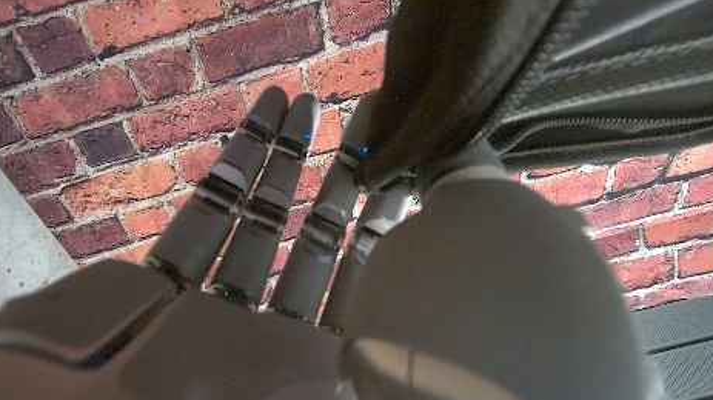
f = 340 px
### The surface at (8, 103) — depth in m? Round it. Number only.
0.47

### Seen from the camera, which is farther off, the surface at (659, 285) or the surface at (53, 171)?
surface at (659, 285)

### Need depth of the surface at (0, 103) from the camera. Give it in m. Round it. Number only.
0.47

### Check which of the surface at (182, 19) and the surface at (191, 173) is farther from the camera.
surface at (191, 173)

### Let me know the depth of the surface at (273, 46). Give it in m. Round it. Number only.
0.51

